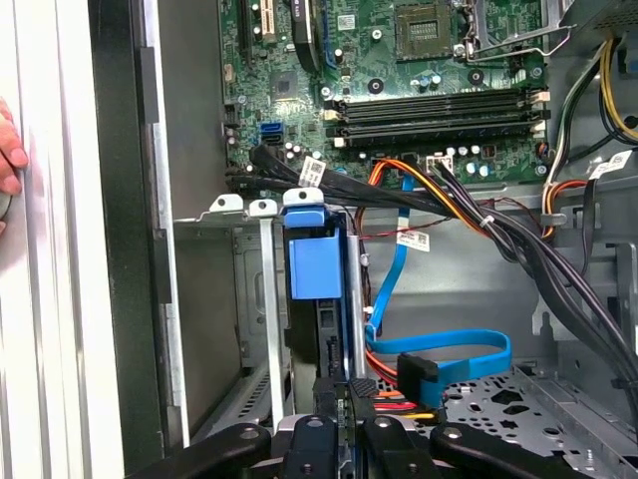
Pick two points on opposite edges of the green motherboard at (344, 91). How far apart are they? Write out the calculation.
True size ~ 20.3 cm
Opposite edges: (224, 91), (487, 91)
Size in the image = 487 - 224 = 263 px
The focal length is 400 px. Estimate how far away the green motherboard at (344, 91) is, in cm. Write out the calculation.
Distance from the camera = focal length * true size / size in the image = 400 * 20.3 / 263 = 30.9 cm
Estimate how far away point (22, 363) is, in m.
0.366
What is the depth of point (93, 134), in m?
0.353
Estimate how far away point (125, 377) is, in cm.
16.6
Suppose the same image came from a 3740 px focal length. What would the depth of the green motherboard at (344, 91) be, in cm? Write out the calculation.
Distance from the camera = focal length * true size / size in the image = 3740 * 20.3 / 263 = 288.7 cm
